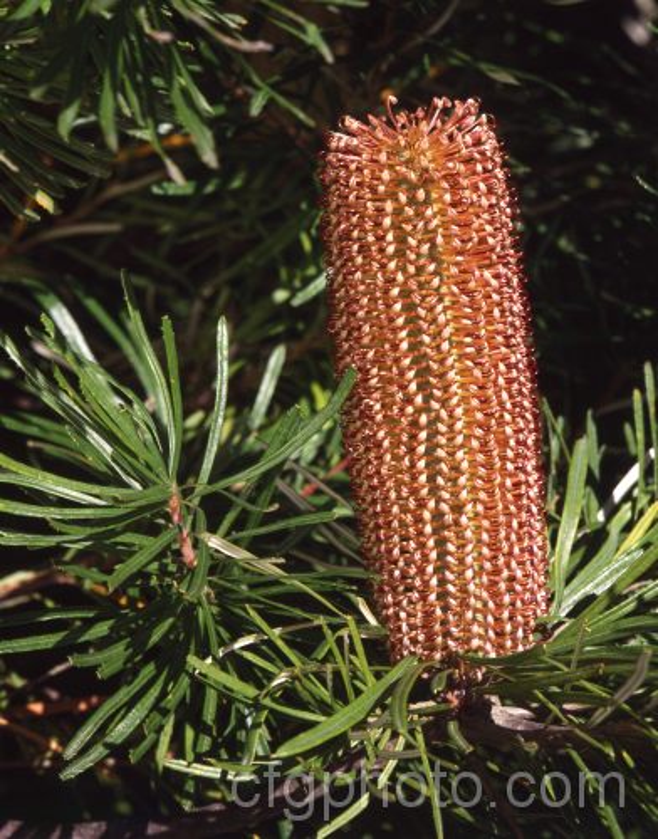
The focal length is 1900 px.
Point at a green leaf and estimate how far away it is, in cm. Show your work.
Position in the image: (569, 522)
Endpoints: (553, 613), (583, 438)
Apparent span = √((583 − 553)² + (613 − 438)²) = 178 px
Actual span ≈ 5.3 cm
Distance = focal length × actual span ÷ apparent span = 1900 × 5.3 ÷ 178 = 56.6 cm
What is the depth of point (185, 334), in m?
0.706
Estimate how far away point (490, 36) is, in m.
0.715
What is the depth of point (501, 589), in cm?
52.5
